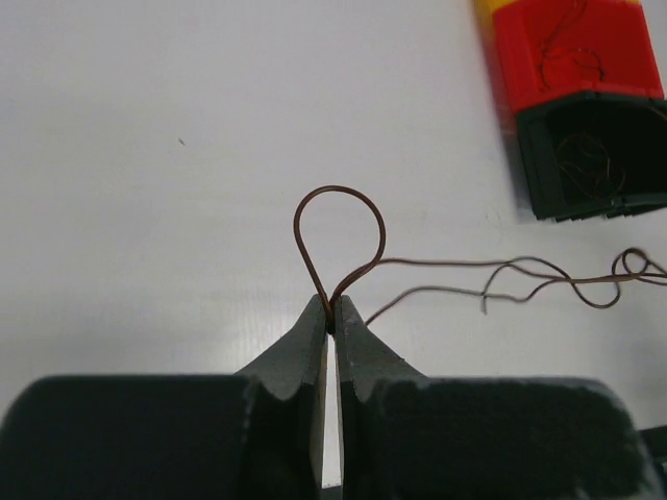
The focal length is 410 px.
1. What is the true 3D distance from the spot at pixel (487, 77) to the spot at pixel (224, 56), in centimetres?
Roughly 29.7cm.
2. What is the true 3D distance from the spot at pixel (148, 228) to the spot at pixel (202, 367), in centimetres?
Roughly 11.1cm.
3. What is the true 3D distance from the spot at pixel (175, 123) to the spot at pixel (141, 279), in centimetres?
Roughly 12.9cm.
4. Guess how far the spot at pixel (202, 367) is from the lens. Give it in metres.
Roughly 0.300m.
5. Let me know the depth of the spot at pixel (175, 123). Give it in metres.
Close to 0.328m.
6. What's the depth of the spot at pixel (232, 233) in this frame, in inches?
It's about 12.9in away.
